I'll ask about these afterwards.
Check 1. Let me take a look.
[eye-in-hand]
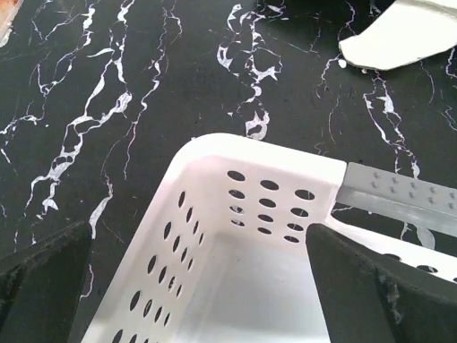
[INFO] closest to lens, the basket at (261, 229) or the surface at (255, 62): basket at (261, 229)
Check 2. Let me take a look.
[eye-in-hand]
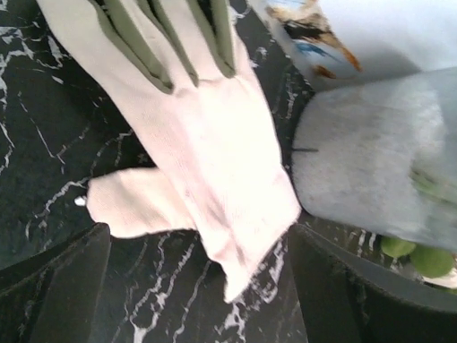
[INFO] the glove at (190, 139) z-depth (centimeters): 24.3
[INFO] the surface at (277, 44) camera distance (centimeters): 32.7
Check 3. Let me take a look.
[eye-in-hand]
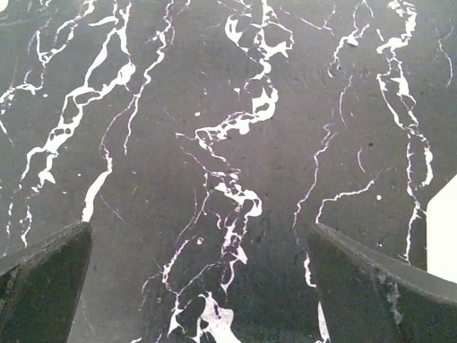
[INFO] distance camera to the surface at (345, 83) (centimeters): 24.7
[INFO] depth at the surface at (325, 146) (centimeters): 22.5
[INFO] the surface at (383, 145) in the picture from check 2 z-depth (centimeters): 28.9
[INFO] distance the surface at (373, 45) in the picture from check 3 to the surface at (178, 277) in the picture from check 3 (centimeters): 21.1
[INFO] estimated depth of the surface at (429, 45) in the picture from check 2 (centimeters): 31.5
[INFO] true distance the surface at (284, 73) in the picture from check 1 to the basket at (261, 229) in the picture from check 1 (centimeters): 13.9
